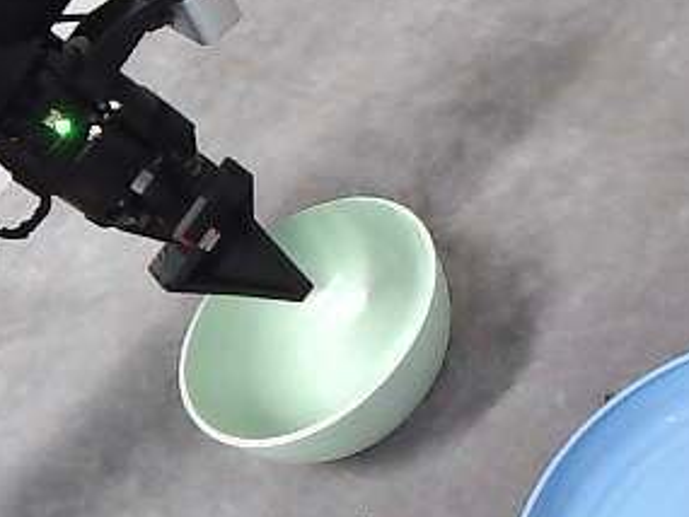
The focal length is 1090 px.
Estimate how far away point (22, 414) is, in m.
0.64
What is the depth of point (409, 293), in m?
0.52
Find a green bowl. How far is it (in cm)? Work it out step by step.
Position in the image: (313, 380)
Opposite edges: (228, 444), (425, 227)
Size in pixels = √((425 − 228)² + (444 − 227)²) = 293 px
Actual size ≈ 13.2 cm
Distance from the camera = focal length × actual size ÷ size in pixels = 1090 × 13.2 ÷ 293 = 49.1 cm
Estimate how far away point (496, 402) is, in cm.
46.9
